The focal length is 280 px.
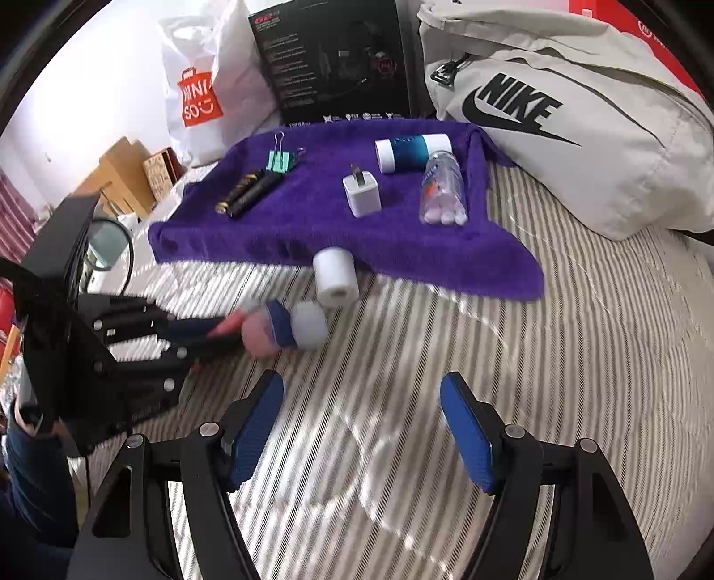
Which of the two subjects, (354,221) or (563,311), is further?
(354,221)

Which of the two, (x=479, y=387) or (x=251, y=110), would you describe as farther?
(x=251, y=110)

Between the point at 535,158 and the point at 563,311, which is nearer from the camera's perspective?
the point at 563,311

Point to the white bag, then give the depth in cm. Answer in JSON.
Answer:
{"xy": [200, 96], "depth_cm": 28.7}

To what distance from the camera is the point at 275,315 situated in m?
0.176

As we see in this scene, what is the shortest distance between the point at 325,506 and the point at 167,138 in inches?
35.62

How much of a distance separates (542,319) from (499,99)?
0.717ft

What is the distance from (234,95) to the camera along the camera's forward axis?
0.311 m

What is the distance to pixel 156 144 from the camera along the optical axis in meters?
0.594

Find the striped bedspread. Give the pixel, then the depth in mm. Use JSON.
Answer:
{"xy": [446, 357], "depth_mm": 159}

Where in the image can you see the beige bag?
[603,147]

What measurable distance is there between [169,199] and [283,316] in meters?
0.413

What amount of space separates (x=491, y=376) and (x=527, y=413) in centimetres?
3.4

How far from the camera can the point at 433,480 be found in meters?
0.120

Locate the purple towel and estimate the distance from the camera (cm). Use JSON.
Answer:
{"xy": [401, 250], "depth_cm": 17.5}

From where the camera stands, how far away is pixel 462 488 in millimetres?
113

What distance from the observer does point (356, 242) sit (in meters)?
0.182

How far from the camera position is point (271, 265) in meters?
0.233

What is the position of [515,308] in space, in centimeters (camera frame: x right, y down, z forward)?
(10.9, 1.2, 16.6)

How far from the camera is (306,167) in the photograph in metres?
0.313

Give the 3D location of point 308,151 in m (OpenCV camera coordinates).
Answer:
(-0.066, -0.187, 0.335)
